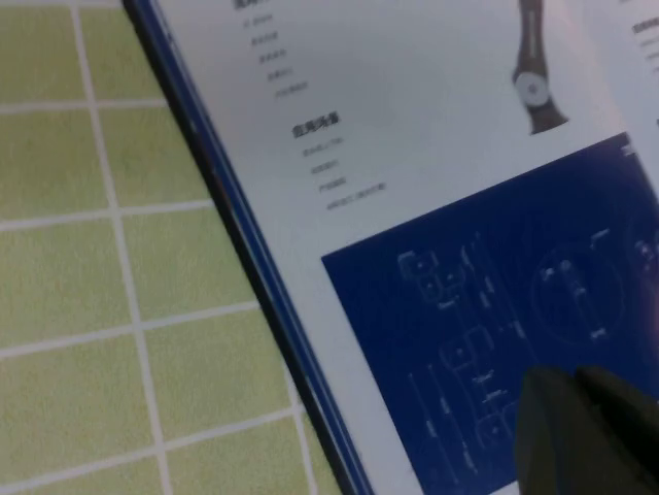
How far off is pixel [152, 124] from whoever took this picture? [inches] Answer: Around 13.3 in
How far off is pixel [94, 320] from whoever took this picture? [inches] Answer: Around 12.2 in
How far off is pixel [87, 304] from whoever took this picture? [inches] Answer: Around 12.2 in
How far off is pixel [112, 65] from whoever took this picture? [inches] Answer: Around 13.2 in
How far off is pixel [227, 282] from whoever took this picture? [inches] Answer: Around 13.4 in
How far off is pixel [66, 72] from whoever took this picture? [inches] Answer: Around 12.8 in
